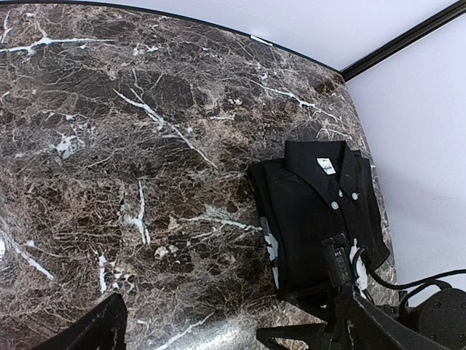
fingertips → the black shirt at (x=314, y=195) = 25.9 cm
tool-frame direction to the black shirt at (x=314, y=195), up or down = down
